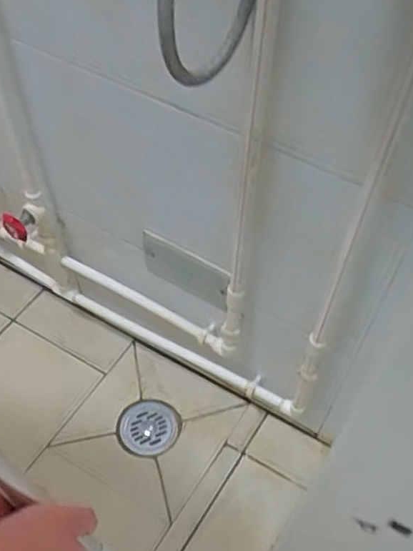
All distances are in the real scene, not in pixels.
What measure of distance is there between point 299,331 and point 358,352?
0.323 ft

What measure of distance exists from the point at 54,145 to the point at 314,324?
1.605ft

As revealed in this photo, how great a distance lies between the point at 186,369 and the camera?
45.80 inches

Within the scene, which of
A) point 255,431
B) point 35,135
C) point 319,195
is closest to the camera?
point 319,195

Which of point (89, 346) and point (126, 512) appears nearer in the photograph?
point (126, 512)

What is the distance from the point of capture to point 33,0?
2.427 ft

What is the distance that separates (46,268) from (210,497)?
0.574m

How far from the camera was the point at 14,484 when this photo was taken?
0.424 meters

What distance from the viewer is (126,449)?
1065 millimetres

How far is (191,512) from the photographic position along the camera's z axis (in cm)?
97.4

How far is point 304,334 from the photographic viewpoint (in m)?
0.874

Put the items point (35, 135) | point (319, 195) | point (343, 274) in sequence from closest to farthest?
point (319, 195)
point (343, 274)
point (35, 135)

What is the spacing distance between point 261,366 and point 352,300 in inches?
10.16

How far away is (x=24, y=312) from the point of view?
1.262 m

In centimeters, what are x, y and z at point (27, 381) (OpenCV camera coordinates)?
(-38.7, 23.2, 116.1)

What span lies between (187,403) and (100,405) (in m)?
0.184

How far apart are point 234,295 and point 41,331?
1.932ft

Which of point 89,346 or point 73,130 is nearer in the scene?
point 73,130

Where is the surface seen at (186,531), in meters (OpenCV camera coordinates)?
(-0.037, 0.476, 0.948)

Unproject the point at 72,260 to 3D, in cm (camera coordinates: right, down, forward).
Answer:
(-25.7, -2.4, 107.0)

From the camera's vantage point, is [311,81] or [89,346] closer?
[311,81]

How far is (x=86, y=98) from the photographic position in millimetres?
790

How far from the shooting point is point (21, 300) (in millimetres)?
1324
